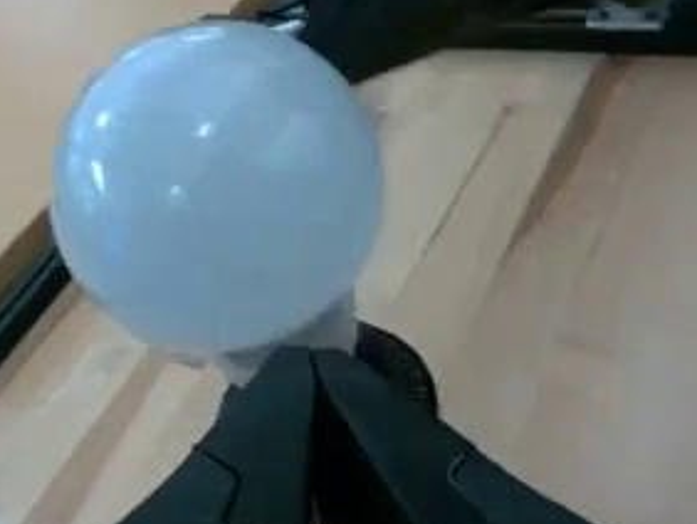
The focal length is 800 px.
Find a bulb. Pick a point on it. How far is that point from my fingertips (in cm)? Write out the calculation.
Where the fingertips would meet: pixel (311, 381), depth: about 11.0 cm
Bulb: pixel (216, 159), depth: about 12.2 cm
Ahead = object depth - fingertip depth = 12.2 - 11.0 = 1.2 cm
Right of the fingertips: about -1.3 cm
Down from the fingertips: about -3.1 cm
Distance = sqrt(ahead^2 + right^2 + down^2) = sqrt(1.2^2 + (-1.3)^2 + (-3.1)^2) = 3.6 cm
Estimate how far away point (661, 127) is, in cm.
50.7
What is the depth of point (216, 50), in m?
0.132
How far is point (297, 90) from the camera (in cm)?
12.8
